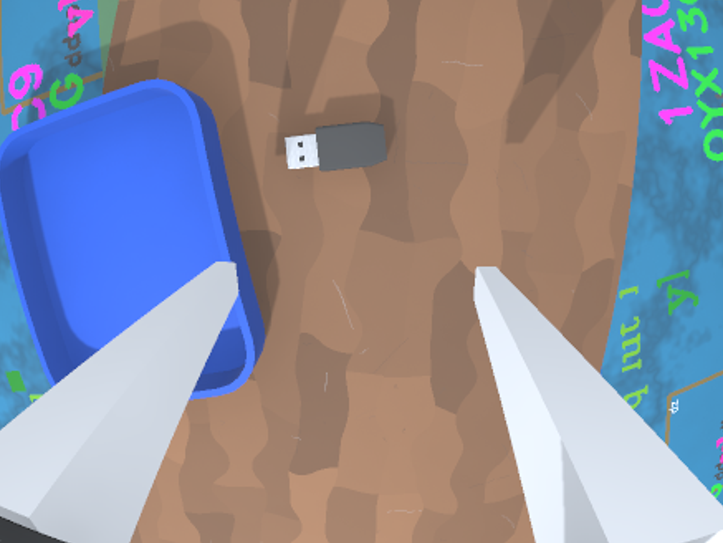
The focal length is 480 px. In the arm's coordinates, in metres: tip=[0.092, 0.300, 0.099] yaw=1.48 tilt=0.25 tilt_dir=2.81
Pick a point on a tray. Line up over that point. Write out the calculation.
Tray: at (123, 225)
Where the gripper would land: (355, 257)
Error right in the picture ~ -0.099 m
Error up in the picture ~ 0.012 m
Picture right, in the arm's axes = (cos(yaw), sin(yaw)) = (cos(1.48), sin(1.48)) = (0.091, 0.996)
Picture up, in the arm's axes = (-sin(yaw), cos(yaw)) = (-0.996, 0.091)
Move = error right * picture right + error up * picture up = -0.099 * (0.091, 0.996) + 0.012 * (-0.996, 0.091) = (-0.021, -0.098) m
Target = tip + move = (0.092, 0.300) + (-0.021, -0.098) = (0.071, 0.202) m
Distance to move = sqrt((-0.021)**2 + (-0.098)**2) = 0.100 m
Lined up to begin with (within 0.02 m)? 0.100 >= 0.02, so no
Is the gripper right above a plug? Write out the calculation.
Plug: at (338, 148)
Where the gripper would land: (355, 257)
Error right in the picture ~ -0.007 m
Error up in the picture ~ 0.043 m
Picture right, in the arm's axes = (cos(yaw), sin(yaw)) = (cos(1.48), sin(1.48)) = (0.091, 0.996)
Picture up, in the arm's axes = (-sin(yaw), cos(yaw)) = (-0.996, 0.091)
Move = error right * picture right + error up * picture up = -0.007 * (0.091, 0.996) + 0.043 * (-0.996, 0.091) = (-0.043, -0.003) m
Target = tip + move = (0.092, 0.300) + (-0.043, -0.003) = (0.049, 0.297) m
Distance to move = sqrt((-0.043)**2 + (-0.003)**2) = 0.043 m
Lined up (within 0.02 m)? 0.043 >= 0.02, so no
